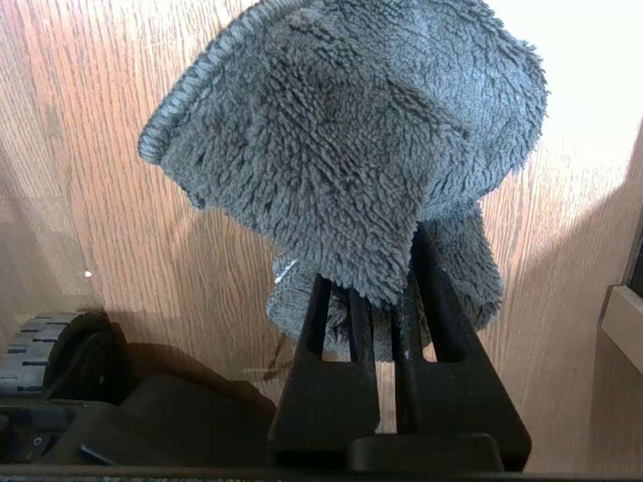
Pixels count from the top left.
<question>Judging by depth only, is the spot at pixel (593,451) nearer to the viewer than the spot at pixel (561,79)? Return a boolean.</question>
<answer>false</answer>
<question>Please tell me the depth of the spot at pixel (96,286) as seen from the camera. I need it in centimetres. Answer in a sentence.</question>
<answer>The distance from the camera to the spot at pixel (96,286) is 55.2 cm.</answer>
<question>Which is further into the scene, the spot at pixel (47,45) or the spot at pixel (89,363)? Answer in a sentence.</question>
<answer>For the spot at pixel (47,45) versus the spot at pixel (89,363), the deeper object is the spot at pixel (89,363).</answer>
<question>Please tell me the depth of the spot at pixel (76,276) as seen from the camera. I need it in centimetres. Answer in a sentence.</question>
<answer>Judging by eye, the spot at pixel (76,276) is 54.7 cm from the camera.</answer>
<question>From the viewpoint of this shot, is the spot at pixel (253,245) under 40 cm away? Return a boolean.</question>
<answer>false</answer>
